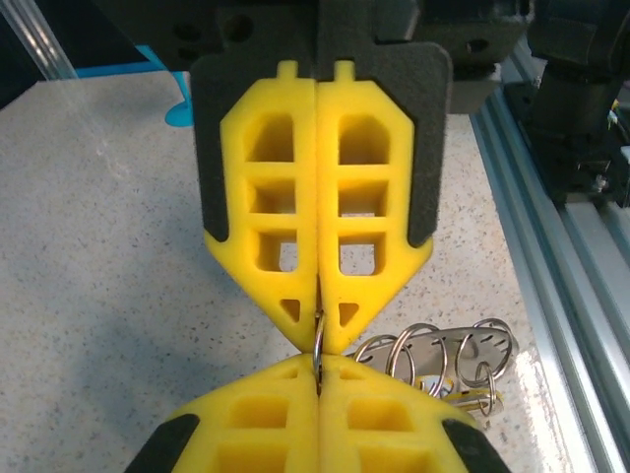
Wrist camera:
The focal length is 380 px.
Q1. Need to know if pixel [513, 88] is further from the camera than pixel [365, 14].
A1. yes

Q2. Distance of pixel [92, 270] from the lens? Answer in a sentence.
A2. Its depth is about 337 mm.

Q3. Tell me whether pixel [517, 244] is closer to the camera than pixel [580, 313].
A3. no

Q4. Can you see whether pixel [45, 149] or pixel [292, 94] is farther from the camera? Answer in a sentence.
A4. Pixel [45, 149] is farther.

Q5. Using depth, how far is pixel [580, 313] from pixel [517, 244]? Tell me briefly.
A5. 67 mm

